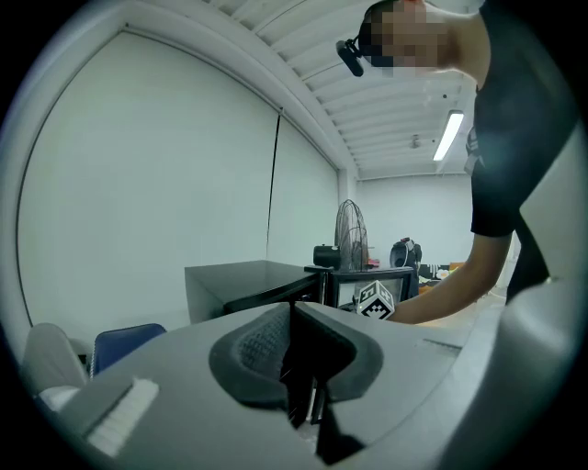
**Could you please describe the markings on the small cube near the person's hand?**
The cube has black and white blocky, square-patterned markings on its faces.

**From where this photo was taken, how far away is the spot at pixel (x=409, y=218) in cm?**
280

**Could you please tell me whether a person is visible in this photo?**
Yes, on the right

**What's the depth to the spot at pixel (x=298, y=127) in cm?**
146

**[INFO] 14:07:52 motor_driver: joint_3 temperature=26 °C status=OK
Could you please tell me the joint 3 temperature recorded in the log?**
26 °C

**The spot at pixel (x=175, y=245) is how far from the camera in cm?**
64

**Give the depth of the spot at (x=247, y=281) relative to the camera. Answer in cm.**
34

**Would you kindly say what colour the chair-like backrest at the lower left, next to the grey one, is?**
It is dark blue.

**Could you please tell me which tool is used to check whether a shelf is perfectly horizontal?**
A spirit level

